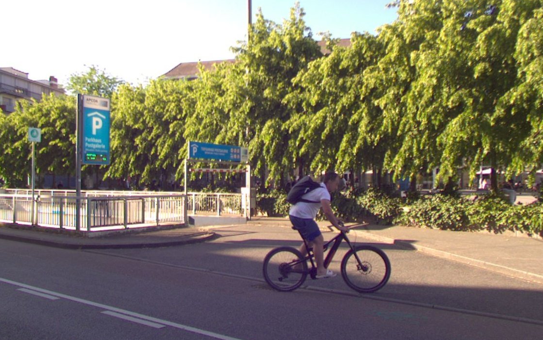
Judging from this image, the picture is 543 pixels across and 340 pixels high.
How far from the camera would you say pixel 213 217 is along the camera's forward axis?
2026 centimetres

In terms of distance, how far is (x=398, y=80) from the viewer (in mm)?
15975

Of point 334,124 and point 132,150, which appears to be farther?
point 132,150

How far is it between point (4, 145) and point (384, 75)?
28.6m

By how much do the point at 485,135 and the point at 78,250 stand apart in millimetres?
10881

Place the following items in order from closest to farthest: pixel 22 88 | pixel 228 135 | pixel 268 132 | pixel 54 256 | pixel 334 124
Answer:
pixel 54 256
pixel 334 124
pixel 268 132
pixel 228 135
pixel 22 88

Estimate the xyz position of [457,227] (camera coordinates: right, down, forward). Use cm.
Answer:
(537, 162, 1521)

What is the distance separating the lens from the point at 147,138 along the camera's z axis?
27.4 metres

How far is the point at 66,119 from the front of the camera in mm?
31178

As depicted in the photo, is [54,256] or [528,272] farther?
[54,256]

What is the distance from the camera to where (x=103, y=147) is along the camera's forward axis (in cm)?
1414

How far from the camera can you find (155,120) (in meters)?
26.5

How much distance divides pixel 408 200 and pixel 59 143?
23528 millimetres

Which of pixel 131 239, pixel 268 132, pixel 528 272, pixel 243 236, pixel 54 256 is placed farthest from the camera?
pixel 268 132

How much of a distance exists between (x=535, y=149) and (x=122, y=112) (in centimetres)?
2156

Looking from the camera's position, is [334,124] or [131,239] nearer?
[131,239]

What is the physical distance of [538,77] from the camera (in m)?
12.4

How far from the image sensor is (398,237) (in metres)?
13.4

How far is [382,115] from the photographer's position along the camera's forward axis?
16.3m

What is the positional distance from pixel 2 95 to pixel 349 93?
69.0m

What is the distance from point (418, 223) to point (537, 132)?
13.9 ft

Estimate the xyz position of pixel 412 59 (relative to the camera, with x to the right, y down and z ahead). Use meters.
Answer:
(4.26, -3.31, 15.78)

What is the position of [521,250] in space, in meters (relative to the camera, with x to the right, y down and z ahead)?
(5.39, 1.69, 11.49)
